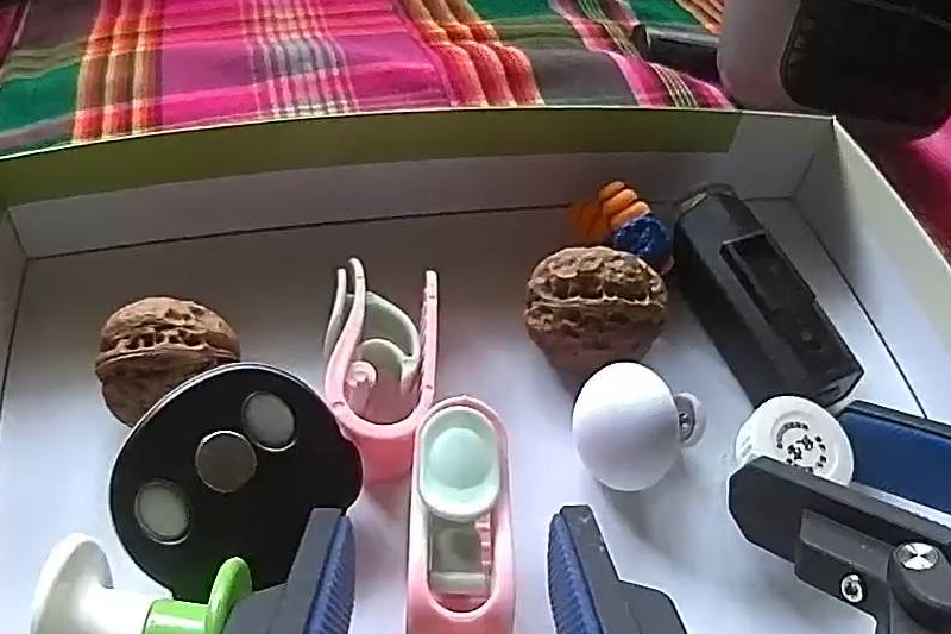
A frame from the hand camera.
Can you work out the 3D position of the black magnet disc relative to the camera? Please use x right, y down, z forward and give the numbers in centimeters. [-3.7, 2.5, 11.9]
